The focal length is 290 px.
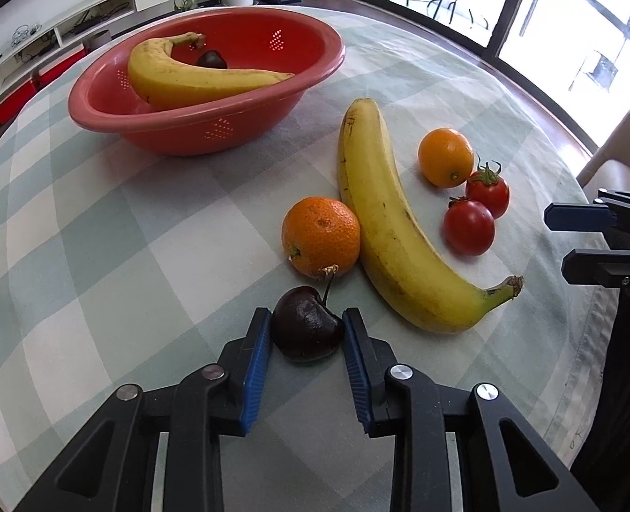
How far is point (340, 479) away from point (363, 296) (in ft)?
0.300

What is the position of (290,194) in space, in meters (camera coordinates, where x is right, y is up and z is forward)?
(-0.014, 0.036, 0.166)

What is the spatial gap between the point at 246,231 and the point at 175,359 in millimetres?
76

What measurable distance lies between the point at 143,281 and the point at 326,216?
0.100 meters

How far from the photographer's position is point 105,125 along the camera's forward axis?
106mm

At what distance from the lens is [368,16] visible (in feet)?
5.089

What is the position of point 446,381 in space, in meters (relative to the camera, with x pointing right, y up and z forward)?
(0.067, -0.064, 0.126)

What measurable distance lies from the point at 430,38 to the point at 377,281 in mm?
2200

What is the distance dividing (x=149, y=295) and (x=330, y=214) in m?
0.099

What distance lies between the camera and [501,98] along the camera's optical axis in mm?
259

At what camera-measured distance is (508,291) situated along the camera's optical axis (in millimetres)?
126

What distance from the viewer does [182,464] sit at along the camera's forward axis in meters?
0.042

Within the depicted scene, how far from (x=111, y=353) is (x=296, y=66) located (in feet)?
0.778

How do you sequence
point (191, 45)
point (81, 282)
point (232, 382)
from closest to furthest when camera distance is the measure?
point (232, 382) → point (81, 282) → point (191, 45)

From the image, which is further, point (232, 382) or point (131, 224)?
point (131, 224)

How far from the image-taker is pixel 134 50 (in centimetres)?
14.2

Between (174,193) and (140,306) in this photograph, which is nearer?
(140,306)

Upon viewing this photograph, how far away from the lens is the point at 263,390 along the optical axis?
4.67 inches

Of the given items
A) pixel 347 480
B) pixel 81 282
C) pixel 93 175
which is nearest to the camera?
pixel 347 480

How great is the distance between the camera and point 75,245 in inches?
5.32

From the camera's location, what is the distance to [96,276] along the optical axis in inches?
5.11

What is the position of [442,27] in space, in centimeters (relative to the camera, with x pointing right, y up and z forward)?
(98.3, 169.4, 151.7)

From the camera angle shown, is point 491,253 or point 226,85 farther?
point 491,253
